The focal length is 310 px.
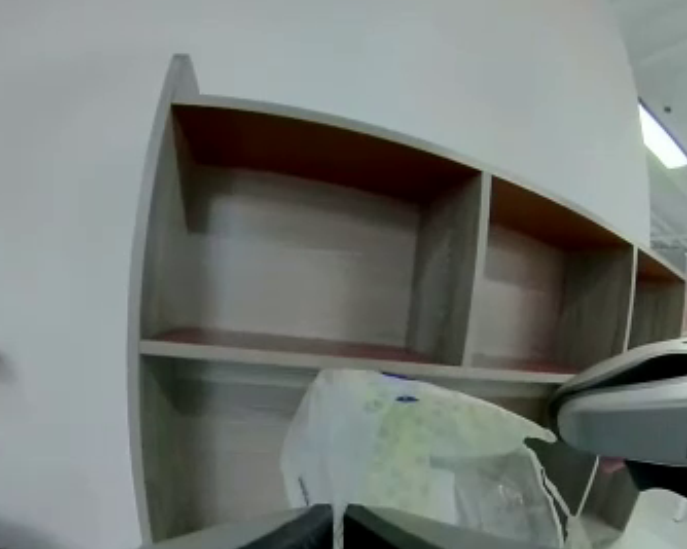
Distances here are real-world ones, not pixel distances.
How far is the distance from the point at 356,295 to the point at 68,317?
373 mm

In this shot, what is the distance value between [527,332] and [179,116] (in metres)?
0.553

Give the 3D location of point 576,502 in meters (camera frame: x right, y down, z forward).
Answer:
(0.387, 0.341, 0.342)

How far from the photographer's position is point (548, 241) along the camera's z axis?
48.5 cm

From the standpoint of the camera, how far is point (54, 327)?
307 mm

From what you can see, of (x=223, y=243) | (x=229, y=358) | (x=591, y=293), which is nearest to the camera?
(x=229, y=358)

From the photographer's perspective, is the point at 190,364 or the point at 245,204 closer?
the point at 190,364

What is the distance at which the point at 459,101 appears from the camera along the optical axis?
1.546ft

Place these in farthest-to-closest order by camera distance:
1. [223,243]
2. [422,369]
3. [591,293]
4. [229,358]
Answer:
[591,293]
[223,243]
[422,369]
[229,358]

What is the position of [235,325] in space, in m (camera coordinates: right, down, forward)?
(-0.133, 0.060, 0.367)

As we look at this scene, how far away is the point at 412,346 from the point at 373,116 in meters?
0.321

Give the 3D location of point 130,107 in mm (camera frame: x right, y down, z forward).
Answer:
(-269, -232, 356)

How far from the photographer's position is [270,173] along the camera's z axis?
0.394m

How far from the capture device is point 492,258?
1.523 ft

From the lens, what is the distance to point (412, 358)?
1.011 ft

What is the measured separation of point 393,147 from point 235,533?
31.4 centimetres

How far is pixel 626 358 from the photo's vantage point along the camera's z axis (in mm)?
138

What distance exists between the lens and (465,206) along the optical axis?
1.102 feet

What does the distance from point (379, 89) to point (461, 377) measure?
1.323 ft

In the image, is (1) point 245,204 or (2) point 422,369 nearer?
(2) point 422,369

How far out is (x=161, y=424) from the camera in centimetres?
26.6

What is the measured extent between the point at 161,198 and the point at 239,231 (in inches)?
4.95

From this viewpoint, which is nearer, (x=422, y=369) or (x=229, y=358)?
(x=229, y=358)
